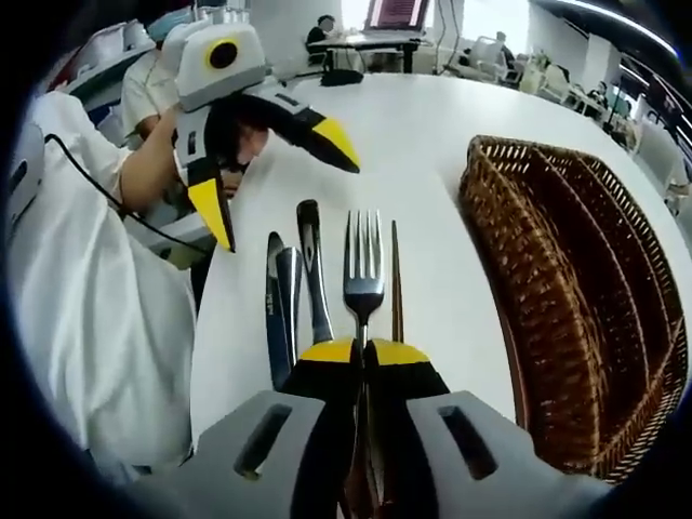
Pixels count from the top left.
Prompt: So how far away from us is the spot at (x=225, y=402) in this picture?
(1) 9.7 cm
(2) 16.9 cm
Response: 1

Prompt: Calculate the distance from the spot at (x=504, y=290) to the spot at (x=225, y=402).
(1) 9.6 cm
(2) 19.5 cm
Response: 2

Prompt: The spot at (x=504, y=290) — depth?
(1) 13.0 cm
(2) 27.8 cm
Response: 1

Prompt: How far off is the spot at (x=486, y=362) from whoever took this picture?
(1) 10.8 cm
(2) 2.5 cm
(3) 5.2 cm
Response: 1

